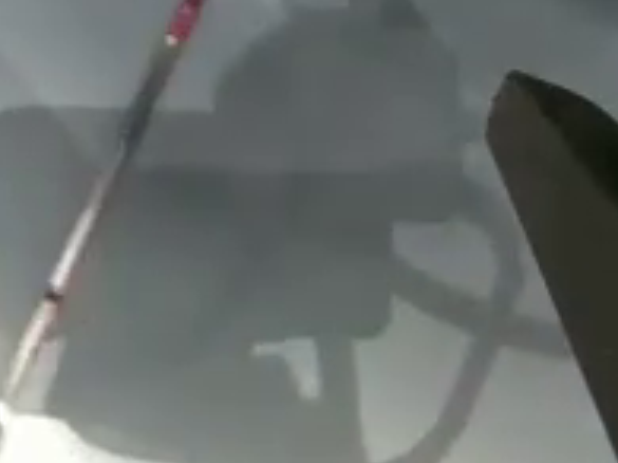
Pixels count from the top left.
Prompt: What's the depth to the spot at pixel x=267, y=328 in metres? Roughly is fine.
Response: Estimated at 0.20 metres.

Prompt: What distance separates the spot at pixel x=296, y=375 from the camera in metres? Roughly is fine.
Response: Looks like 0.21 metres.

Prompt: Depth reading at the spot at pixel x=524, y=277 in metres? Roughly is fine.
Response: It's roughly 0.22 metres from the lens.

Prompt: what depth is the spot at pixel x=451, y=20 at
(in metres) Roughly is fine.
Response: It's 0.21 metres away.

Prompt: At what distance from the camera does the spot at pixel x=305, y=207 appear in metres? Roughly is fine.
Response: It's 0.21 metres away.

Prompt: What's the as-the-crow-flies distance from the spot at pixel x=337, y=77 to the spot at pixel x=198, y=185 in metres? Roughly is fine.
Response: About 0.03 metres apart.

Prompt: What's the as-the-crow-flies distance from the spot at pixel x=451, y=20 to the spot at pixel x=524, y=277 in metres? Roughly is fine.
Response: Looks like 0.05 metres.

